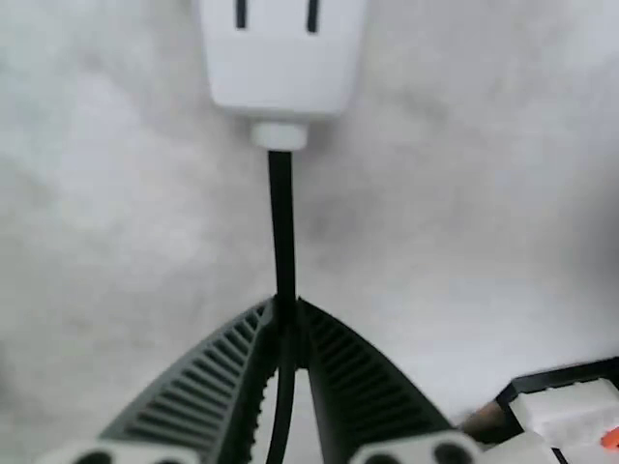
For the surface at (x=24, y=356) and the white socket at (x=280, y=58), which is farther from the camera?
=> the surface at (x=24, y=356)
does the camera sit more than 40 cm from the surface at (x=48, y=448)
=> no
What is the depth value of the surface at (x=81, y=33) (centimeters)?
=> 7.9 cm
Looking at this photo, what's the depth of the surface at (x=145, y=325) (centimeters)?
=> 13.7 cm
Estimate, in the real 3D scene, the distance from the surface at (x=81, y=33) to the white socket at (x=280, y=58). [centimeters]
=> 3.6 cm
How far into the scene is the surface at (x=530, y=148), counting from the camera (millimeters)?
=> 121 mm
